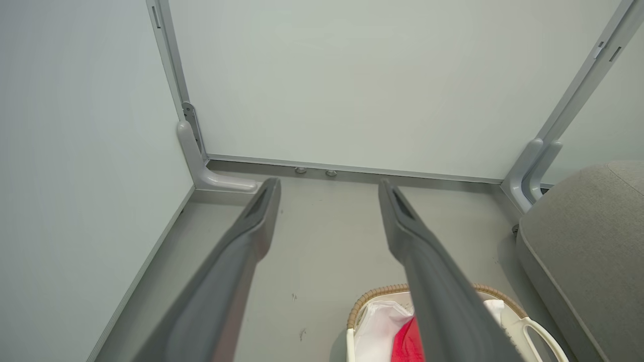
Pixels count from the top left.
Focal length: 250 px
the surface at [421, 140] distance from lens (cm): 68
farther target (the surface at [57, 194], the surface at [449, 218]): surface at [449, 218]
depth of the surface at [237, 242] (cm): 7
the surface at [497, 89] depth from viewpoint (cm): 59
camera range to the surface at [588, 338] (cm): 39
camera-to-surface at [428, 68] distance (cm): 56
